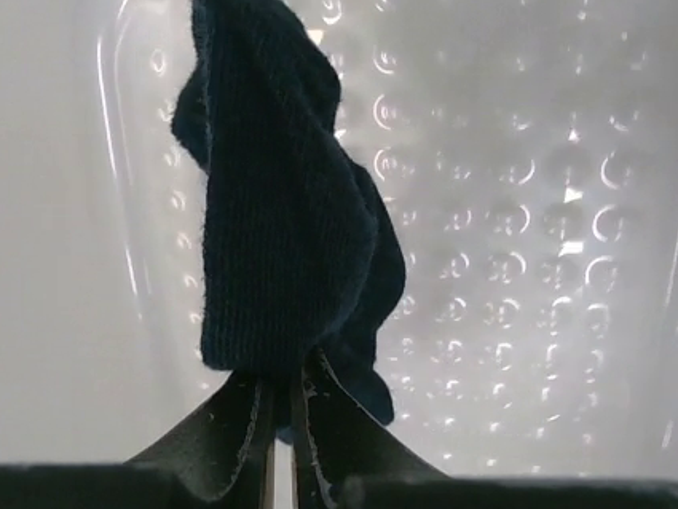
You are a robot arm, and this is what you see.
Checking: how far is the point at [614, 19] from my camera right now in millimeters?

184 mm

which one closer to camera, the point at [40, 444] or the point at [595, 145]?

The point at [595, 145]

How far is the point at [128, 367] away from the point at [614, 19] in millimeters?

243 mm

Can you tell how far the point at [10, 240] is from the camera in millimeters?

280 mm

